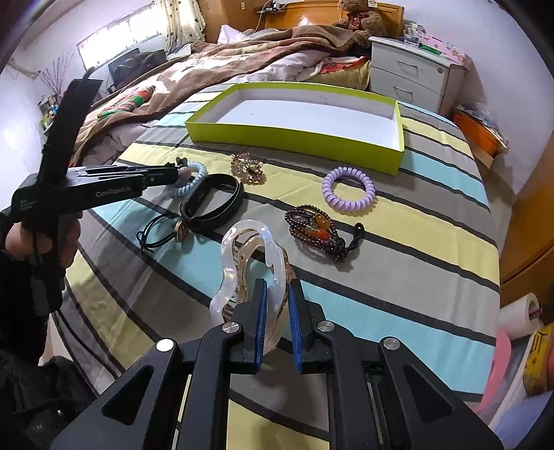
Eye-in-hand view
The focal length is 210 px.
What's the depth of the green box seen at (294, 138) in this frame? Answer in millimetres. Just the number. 210
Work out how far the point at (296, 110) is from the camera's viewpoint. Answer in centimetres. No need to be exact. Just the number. 28
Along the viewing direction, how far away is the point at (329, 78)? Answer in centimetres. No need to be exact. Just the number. 73
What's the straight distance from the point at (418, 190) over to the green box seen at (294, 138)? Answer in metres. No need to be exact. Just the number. 0.14
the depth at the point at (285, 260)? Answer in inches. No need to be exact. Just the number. 5
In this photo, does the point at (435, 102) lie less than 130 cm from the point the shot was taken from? yes
